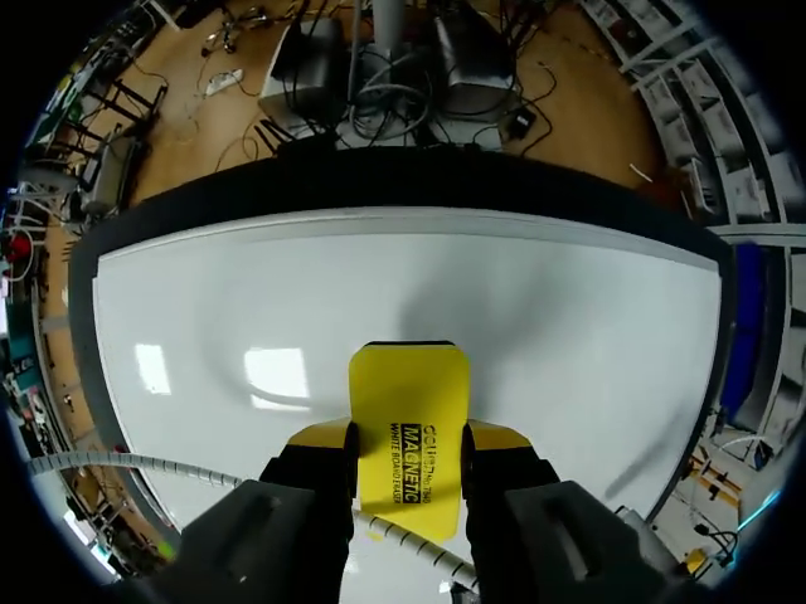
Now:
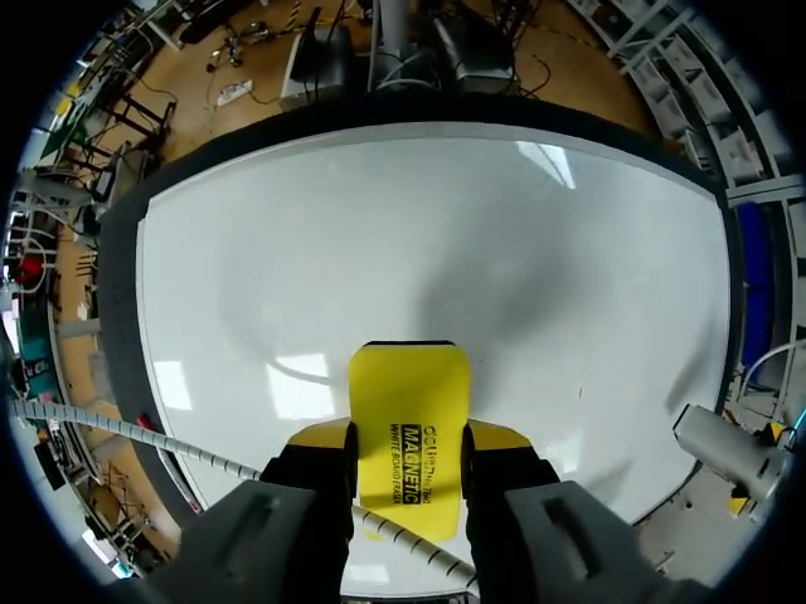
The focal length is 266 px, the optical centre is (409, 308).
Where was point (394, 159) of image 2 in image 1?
[295, 270]
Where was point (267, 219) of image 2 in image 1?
[185, 323]
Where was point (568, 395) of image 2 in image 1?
hidden
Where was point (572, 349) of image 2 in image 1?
hidden
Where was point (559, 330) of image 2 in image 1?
hidden
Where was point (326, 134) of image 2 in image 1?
[230, 225]
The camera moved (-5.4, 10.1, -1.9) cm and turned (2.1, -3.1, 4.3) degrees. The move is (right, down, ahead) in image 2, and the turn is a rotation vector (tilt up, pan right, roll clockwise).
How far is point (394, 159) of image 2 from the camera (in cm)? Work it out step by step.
Same point in image 1: (295, 270)
Lens distortion: too large to triangulate
Estimated depth ≈ 18.0 cm
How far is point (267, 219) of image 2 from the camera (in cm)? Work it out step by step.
Same point in image 1: (185, 323)
Lens distortion: too large to triangulate
Estimated depth ≈ 18.1 cm
